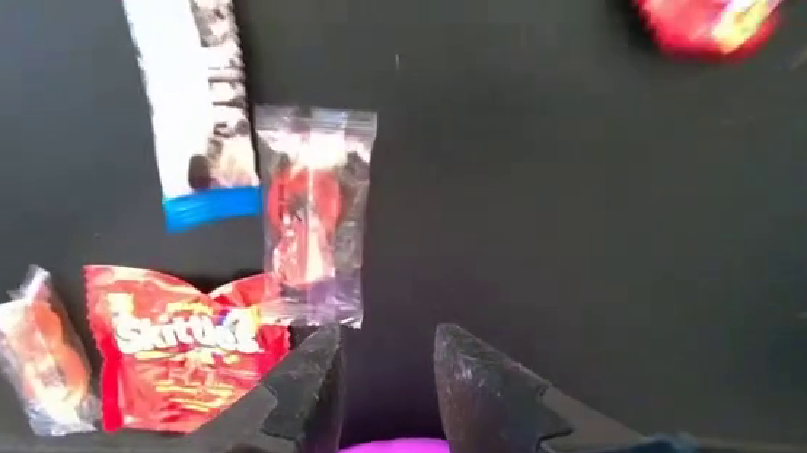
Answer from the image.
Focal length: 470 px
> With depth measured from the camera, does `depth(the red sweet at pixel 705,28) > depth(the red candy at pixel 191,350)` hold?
No.
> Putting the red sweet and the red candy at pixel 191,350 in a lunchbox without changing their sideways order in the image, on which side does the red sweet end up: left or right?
Right.
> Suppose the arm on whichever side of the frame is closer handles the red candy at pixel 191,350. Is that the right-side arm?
No.
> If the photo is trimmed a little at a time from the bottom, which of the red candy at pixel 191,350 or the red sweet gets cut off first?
The red candy.
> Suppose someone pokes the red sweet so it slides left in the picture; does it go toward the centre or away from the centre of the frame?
Toward the centre.
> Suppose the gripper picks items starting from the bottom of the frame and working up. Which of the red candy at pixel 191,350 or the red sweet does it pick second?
The red sweet.
